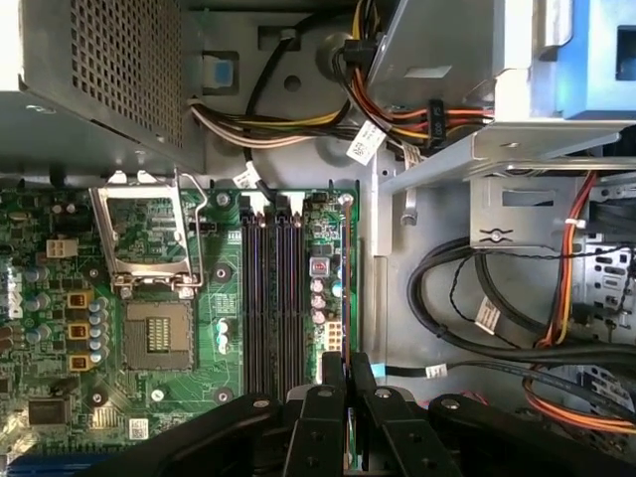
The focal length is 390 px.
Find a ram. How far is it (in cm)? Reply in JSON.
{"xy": [345, 279], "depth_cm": 22.9}
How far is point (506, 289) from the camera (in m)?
0.248
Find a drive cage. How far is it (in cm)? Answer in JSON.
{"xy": [497, 79], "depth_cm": 8.6}
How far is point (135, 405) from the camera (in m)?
0.234
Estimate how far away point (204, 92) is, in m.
0.235
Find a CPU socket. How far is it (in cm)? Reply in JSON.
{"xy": [154, 337], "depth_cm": 23.2}
